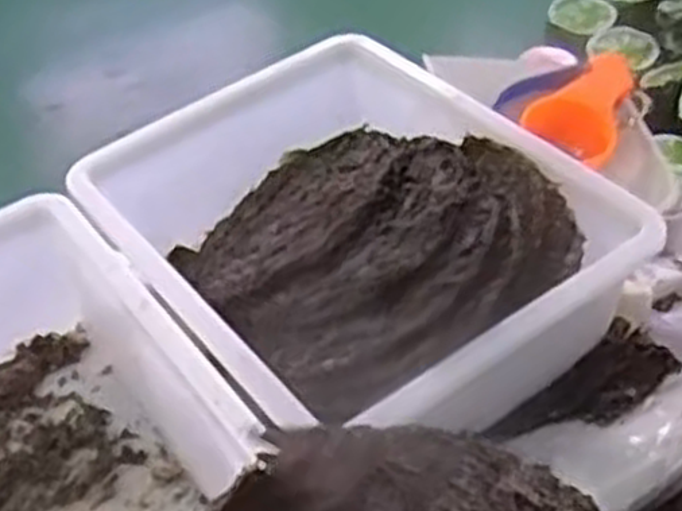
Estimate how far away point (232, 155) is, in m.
0.711
